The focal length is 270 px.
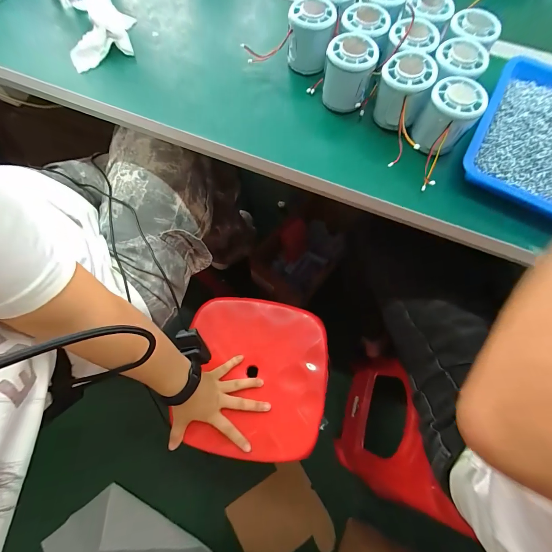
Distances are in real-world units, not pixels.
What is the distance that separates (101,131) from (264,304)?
0.485 m

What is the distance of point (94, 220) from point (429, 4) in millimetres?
537

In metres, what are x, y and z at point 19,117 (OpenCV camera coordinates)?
(-0.496, -0.306, 0.527)

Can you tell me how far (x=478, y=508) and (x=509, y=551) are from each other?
0.148 feet

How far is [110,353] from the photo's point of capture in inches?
10.65

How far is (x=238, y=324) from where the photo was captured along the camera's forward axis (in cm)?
52.8

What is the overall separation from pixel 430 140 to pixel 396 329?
0.294 metres

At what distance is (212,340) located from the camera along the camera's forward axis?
20.37 inches

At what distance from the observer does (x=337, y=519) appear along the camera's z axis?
81.4 centimetres

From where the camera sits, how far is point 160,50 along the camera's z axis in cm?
39.4

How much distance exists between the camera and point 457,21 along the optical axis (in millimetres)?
324

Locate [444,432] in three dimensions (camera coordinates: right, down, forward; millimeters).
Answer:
(239, 222, 387)

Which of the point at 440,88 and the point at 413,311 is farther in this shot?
the point at 413,311

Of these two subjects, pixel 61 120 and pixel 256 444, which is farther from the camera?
pixel 61 120

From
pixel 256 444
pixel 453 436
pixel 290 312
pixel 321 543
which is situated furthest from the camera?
pixel 321 543

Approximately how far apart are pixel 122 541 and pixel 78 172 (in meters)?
0.951

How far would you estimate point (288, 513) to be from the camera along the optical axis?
80.6cm

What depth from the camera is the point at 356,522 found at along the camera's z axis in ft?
2.542

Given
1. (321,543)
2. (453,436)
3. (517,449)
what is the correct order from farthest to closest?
(321,543), (453,436), (517,449)

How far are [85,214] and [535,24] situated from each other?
41.51 inches

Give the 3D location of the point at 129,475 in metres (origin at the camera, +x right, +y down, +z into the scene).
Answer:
(-0.443, 0.601, 0.825)

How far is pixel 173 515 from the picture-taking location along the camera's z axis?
78.4 cm

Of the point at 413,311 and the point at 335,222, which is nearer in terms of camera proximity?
the point at 413,311
